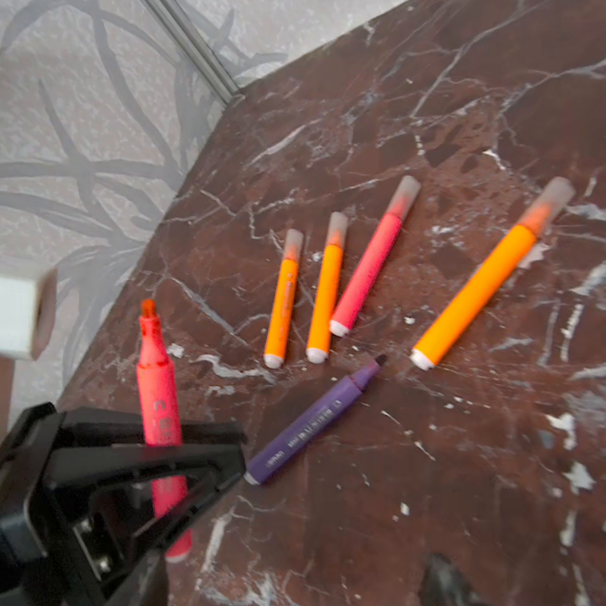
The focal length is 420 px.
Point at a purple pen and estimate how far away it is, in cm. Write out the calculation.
Location: (347, 390)
Edge pixels: (247, 480), (385, 358)
Size in the image = √((385 - 247)² + (480 - 358)²) = 184 px
True size ≈ 12.2 cm
Distance from the camera = focal length × true size / size in the image = 420 × 12.2 / 184 = 27.8 cm
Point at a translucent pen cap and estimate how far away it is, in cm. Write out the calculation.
Location: (557, 195)
Edge pixels: (528, 228), (568, 181)
Size in the image = √((568 - 528)² + (228 - 181)²) = 62 px
True size ≈ 3.5 cm
Distance from the camera = focal length × true size / size in the image = 420 × 3.5 / 62 = 23.7 cm
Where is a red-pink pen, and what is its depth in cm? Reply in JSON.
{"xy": [153, 369], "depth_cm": 17.3}
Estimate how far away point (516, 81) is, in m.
0.33
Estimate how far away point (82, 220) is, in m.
0.64
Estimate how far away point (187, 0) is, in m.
0.67
